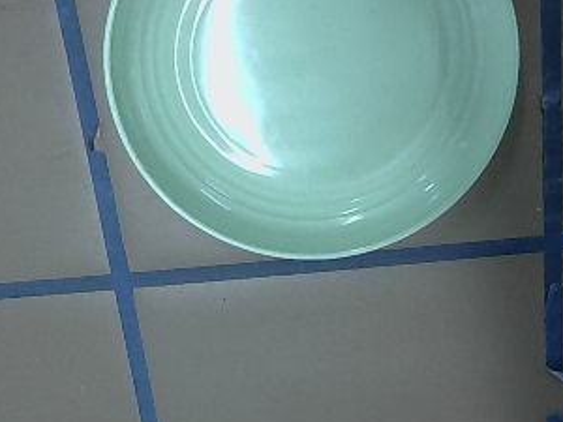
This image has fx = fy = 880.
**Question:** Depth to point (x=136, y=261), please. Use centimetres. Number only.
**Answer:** 49.1

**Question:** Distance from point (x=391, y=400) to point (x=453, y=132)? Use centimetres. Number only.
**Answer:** 17.4

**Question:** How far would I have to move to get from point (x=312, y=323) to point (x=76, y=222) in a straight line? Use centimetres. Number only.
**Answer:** 14.3

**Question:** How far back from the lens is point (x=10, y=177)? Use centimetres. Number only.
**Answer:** 47.4

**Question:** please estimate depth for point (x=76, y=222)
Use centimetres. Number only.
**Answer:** 48.4

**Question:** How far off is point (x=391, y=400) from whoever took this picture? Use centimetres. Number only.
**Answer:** 52.1

